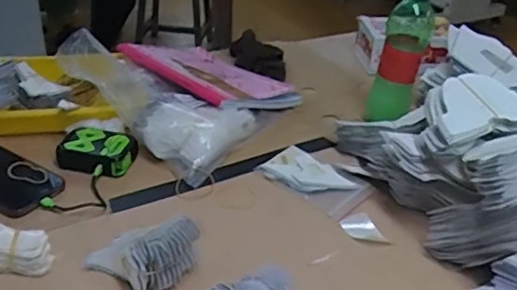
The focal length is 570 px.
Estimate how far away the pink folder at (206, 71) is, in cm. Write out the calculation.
Edges: (117, 46), (294, 91)
Real size ≈ 28.2 cm
Size in the image = √((294 - 117)² + (91 - 46)²) = 183 px
Distance = focal length · real size / size in the image = 570 · 28.2 / 183 = 87.8 cm
